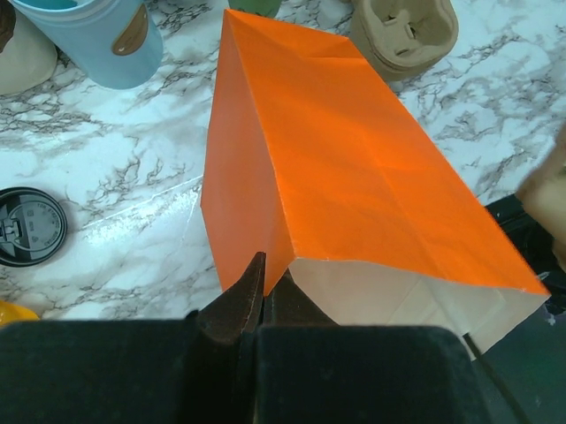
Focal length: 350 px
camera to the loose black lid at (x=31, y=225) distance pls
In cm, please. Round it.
40
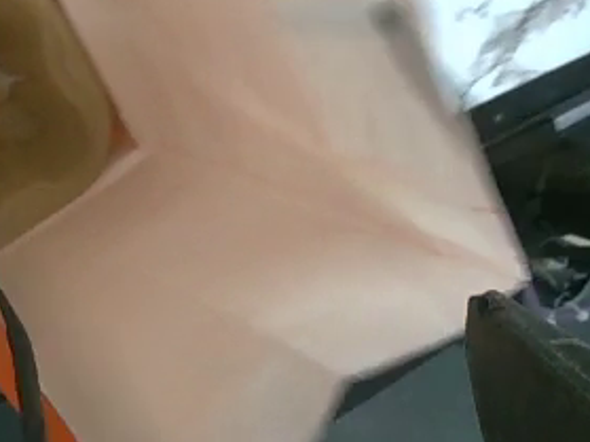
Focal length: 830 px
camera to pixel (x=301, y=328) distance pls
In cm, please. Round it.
21
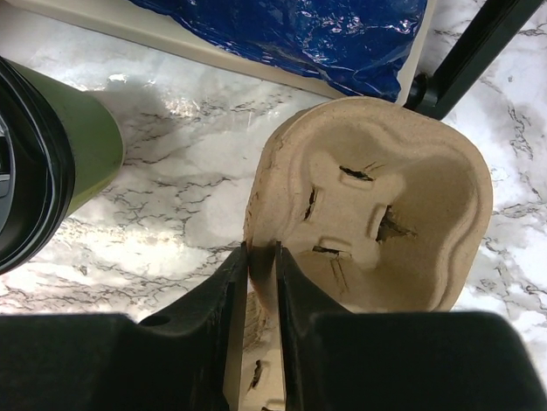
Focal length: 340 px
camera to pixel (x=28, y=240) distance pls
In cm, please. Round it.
12
